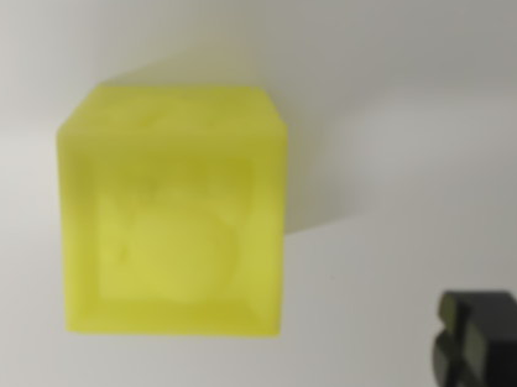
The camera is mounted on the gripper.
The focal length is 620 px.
Q1. open gripper how much for the small yellow cube @ (175,170) (m)? A rough figure will do.
A1. My estimate is 0.05 m.

Q2. How far away does the small yellow cube @ (175,170) sit from the point where this was shot (m)? A rough figure will do.
A2. That's 0.15 m.

